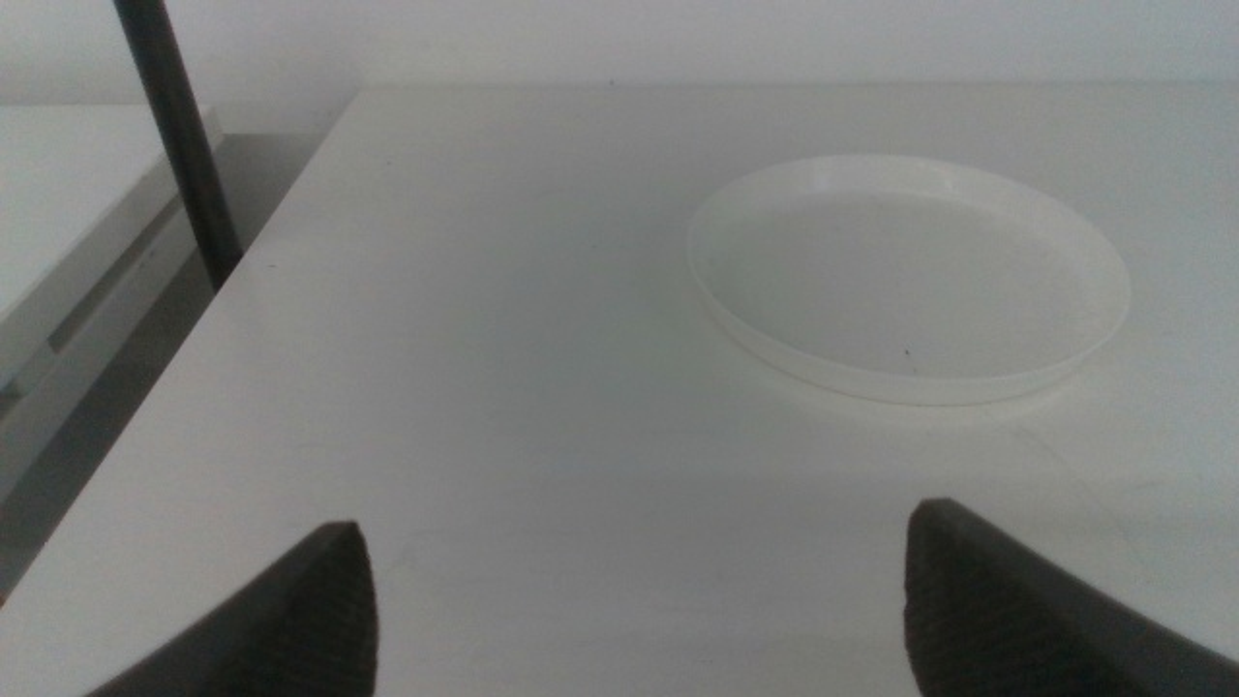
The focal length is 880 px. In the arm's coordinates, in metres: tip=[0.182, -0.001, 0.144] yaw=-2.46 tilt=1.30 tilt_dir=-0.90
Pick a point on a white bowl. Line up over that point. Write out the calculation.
White bowl: pixel (906, 275)
Where the gripper would land: below the image
Error right in the image ≈ 0.133 m
Error up in the image ≈ 0.262 m
Image right, in the arm's axes = (cos(yaw), sin(yaw)) = (cos(-2.46), sin(-2.46)) = (-0.777, -0.630)
Image up, in the arm's axes = (-sin(yaw), cos(yaw)) = (0.630, -0.777)
Move = error right * image right + error up * image up = 0.133 * (-0.777, -0.630) + 0.262 * (0.630, -0.777) = (0.062, -0.287) m
New position = tip + move = (0.182, -0.001) + (0.062, -0.287) = (0.244, -0.288) m
Distance to move = sqrt(0.062^2 + (-0.287)^2) = 0.294 m
Lined up to begin with (within 0.02 m)? 0.294 >= 0.02, so no
